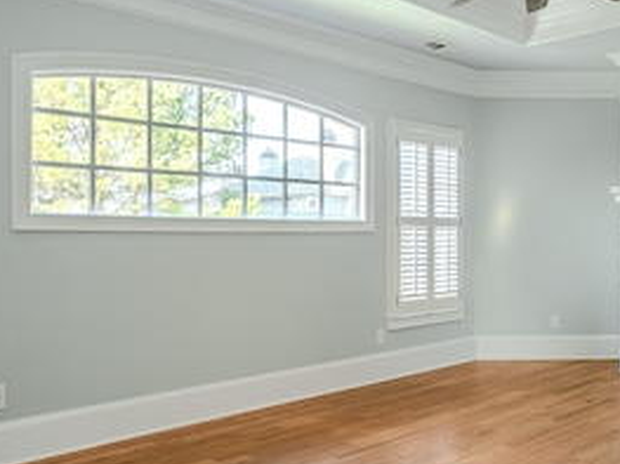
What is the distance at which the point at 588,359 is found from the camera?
662 centimetres

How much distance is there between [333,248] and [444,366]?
1.80m

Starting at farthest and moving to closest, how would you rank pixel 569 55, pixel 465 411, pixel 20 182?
pixel 569 55 → pixel 465 411 → pixel 20 182

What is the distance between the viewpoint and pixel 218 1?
189 inches

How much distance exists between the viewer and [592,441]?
13.2 ft

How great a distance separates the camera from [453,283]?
670cm

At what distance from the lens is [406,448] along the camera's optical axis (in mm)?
4059

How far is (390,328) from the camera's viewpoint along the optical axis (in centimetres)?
609

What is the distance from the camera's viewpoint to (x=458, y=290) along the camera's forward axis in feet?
22.1

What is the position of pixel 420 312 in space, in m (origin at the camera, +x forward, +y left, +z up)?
(6.37, -1.07, -0.76)

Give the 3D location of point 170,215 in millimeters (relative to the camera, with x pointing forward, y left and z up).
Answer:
(4787, 903, 105)

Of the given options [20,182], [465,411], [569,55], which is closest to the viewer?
[20,182]

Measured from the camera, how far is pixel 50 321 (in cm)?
422

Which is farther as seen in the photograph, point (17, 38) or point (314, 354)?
point (314, 354)

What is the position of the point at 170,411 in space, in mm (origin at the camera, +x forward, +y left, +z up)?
(4662, 888, -1187)

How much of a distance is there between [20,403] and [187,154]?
6.14 ft

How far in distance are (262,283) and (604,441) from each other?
262 centimetres

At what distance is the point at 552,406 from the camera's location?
490 cm

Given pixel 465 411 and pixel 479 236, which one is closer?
pixel 465 411

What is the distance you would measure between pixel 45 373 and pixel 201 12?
8.27 ft

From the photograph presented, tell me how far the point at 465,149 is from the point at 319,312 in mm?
2464

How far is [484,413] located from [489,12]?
10.0 feet

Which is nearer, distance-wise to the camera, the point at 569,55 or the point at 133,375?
the point at 133,375
